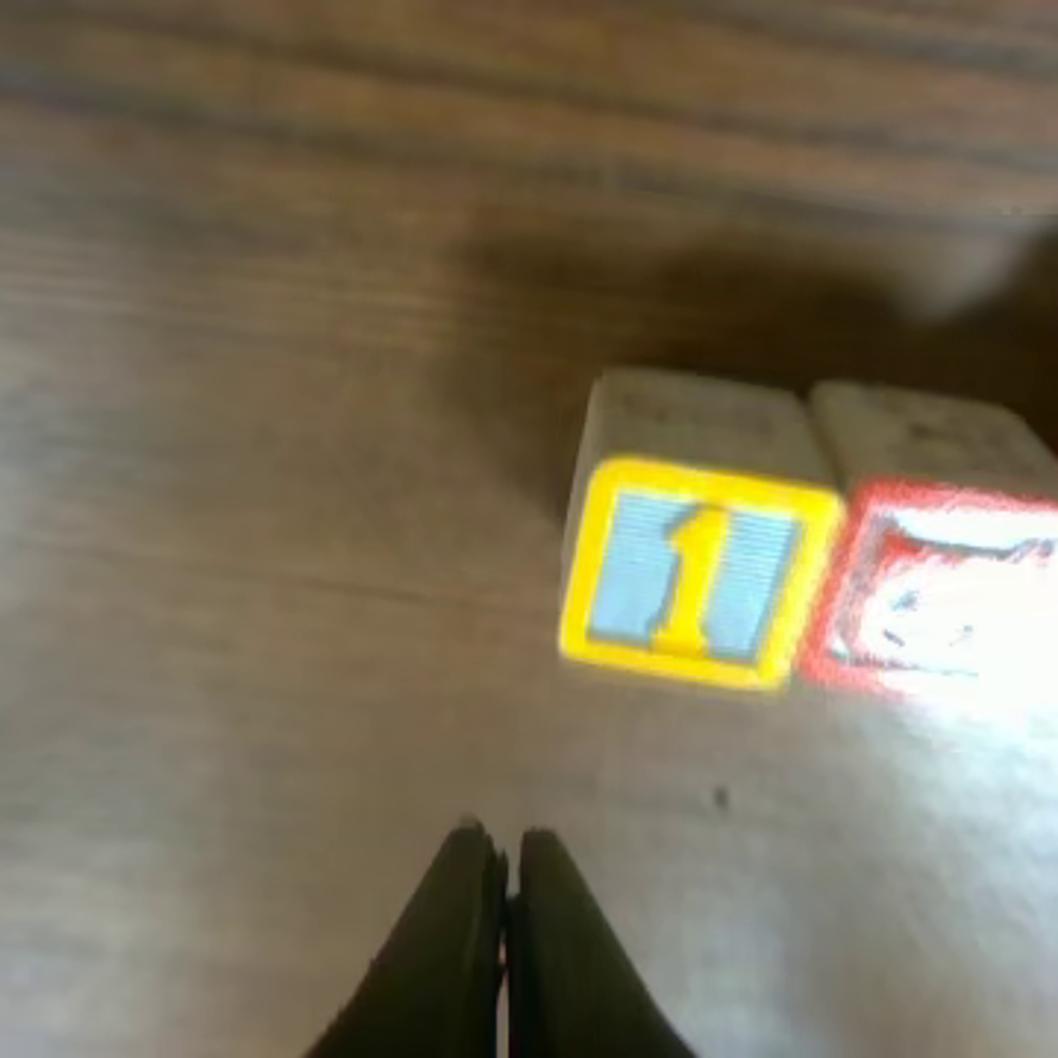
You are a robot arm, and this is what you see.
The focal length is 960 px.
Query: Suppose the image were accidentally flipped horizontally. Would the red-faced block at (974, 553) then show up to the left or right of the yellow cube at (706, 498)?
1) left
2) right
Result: 1) left
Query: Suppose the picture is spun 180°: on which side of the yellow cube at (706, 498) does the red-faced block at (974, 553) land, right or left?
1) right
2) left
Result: 2) left
